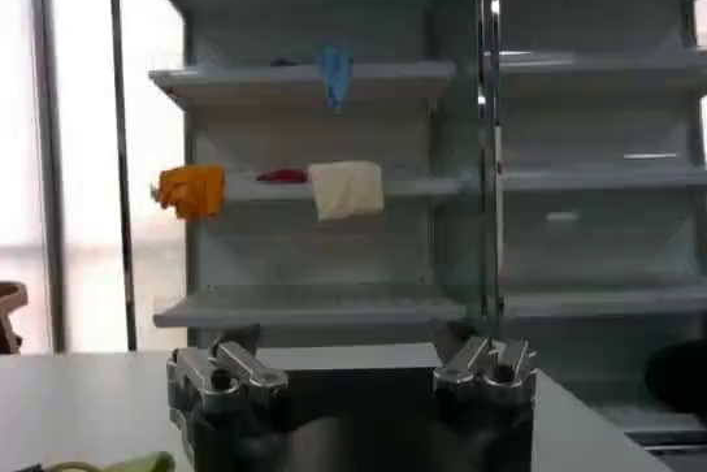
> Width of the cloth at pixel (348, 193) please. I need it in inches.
7.6 inches.
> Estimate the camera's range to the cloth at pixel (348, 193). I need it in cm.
120.9 centimetres.
